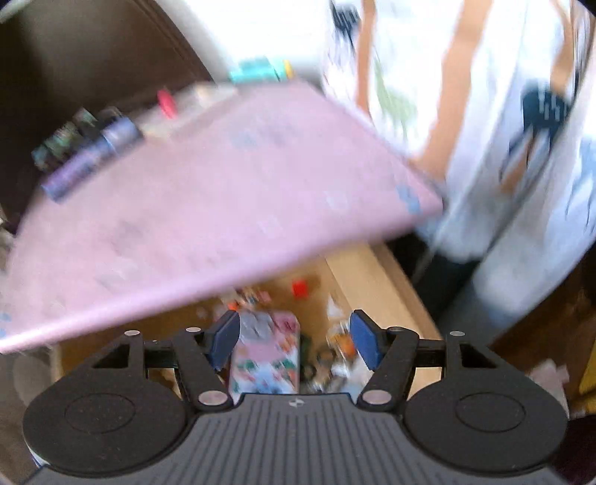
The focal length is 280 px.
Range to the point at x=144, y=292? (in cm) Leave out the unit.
18.1
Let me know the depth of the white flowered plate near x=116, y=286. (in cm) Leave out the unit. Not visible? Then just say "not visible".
not visible
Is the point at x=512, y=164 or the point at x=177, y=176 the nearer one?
point at x=512, y=164
